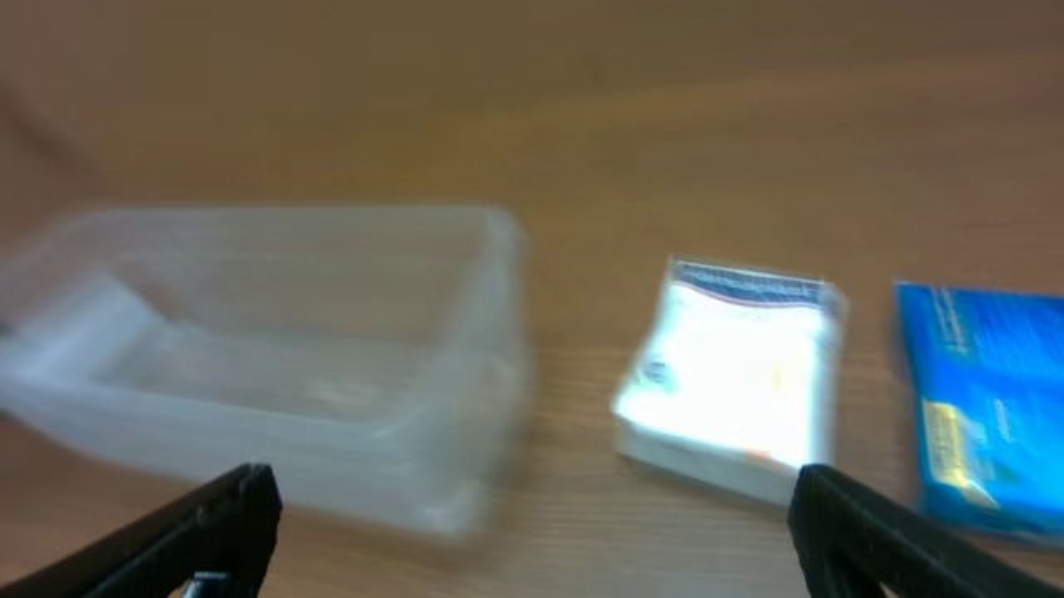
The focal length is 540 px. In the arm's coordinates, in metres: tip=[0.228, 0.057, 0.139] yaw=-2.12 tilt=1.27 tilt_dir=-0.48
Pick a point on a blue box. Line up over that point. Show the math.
Blue box: at (985, 334)
Going straight down, the gripper lands: below the picture
Error right in the picture ~ 0.179 m
Error up in the picture ~ 0.118 m
Picture right, in the arm's axes = (cos(yaw), sin(yaw)) = (cos(-2.12), sin(-2.12)) = (-0.522, -0.853)
Picture up, in the arm's axes = (-sin(yaw), cos(yaw)) = (0.853, -0.522)
Move = error right * picture right + error up * picture up = 0.179 * (-0.522, -0.853) + 0.118 * (0.853, -0.522) = (0.007, -0.214) m
New position = tip + move = (0.228, 0.057) + (0.007, -0.214) = (0.235, -0.157) m
Length of the move = sqrt(0.007**2 + (-0.214)**2) = 0.214 m
Lined up already (within 0.02 m)? 0.214 >= 0.02, so no
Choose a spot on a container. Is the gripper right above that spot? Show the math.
Container: at (290, 338)
Going straight down, the gripper lands: below the picture
Error right in the picture ~ -0.198 m
Error up in the picture ~ 0.206 m
Picture right, in the arm's axes = (cos(yaw), sin(yaw)) = (cos(-2.12), sin(-2.12)) = (-0.522, -0.853)
Picture up, in the arm's axes = (-sin(yaw), cos(yaw)) = (0.853, -0.522)
Move = error right * picture right + error up * picture up = -0.198 * (-0.522, -0.853) + 0.206 * (0.853, -0.522) = (0.279, 0.061) m
New position = tip + move = (0.228, 0.057) + (0.279, 0.061) = (0.507, 0.118) m
Length of the move = sqrt(0.279**2 + 0.061**2) = 0.286 m
Lined up (within 0.02 m)? 0.286 >= 0.02, so no
